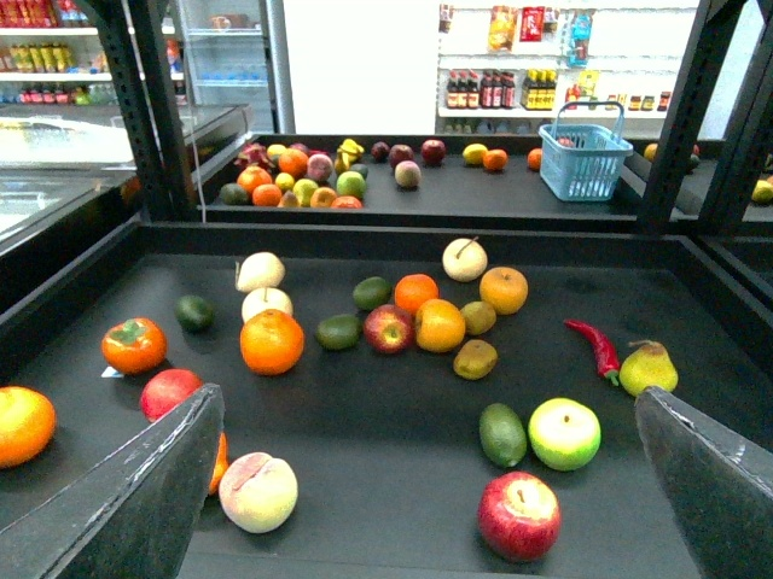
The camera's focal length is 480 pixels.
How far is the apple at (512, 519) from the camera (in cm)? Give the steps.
True size ≈ 8.3 cm
Opposite edges: (482, 535), (555, 499)
Apparent size = √((555 - 482)² + (535 - 499)²) = 81 px
Depth = focal length · true size / apparent size = 480 · 8.3 / 81 = 49.2 cm
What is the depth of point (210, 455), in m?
0.10
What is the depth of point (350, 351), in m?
0.79
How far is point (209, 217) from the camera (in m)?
1.13
